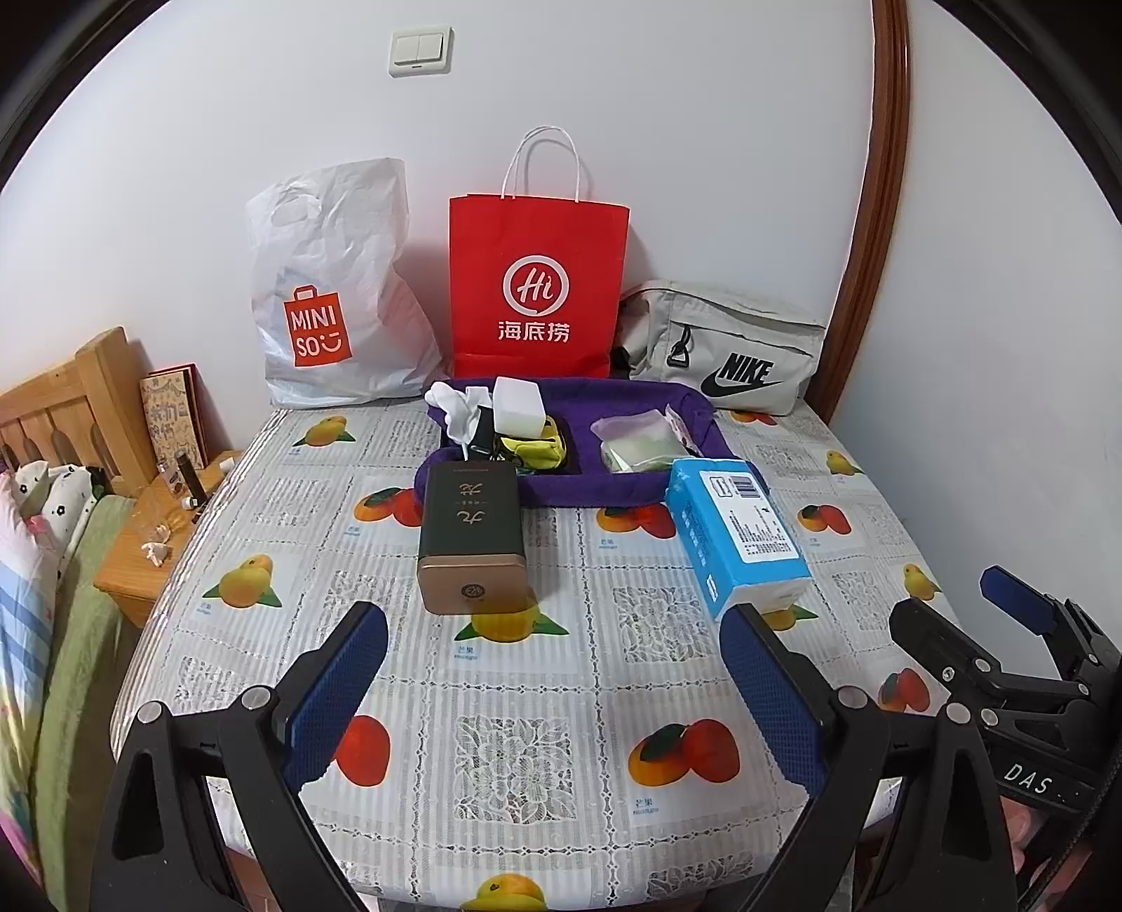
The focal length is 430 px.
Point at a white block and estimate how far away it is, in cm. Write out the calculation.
Pixel: (519, 413)
Endpoints: (493, 405), (543, 410)
Span in the image = sqrt((543 - 493)**2 + (410 - 405)**2) = 50 px
True span ~ 5.3 cm
Distance = focal length * true span / span in the image = 430 * 5.3 / 50 = 45.6 cm
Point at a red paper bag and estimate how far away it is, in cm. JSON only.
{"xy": [535, 267], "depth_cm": 50.2}
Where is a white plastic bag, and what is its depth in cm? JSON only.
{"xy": [344, 330], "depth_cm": 44.8}
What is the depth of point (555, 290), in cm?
52.4
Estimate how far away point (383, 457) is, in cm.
47.1
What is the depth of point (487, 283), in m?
0.513
